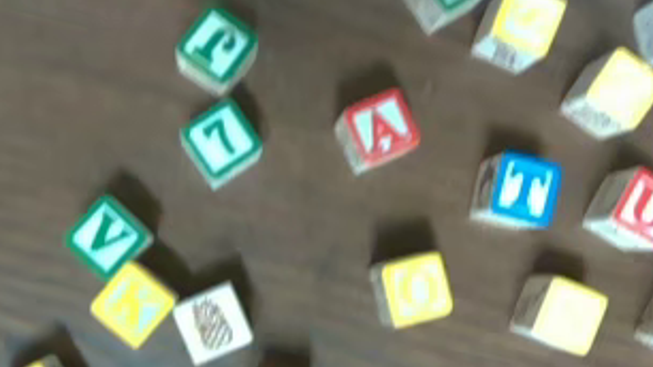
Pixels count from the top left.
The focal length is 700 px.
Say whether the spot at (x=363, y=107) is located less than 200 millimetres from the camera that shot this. No.
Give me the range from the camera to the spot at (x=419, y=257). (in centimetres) Maybe 34.1 centimetres.
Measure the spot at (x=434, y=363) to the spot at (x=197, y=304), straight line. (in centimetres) Roughly 13.1 centimetres.
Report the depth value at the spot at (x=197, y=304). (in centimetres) It's 32.2 centimetres away.
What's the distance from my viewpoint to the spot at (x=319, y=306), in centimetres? 36.1 centimetres or so.
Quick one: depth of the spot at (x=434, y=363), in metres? 0.366 metres from the camera.
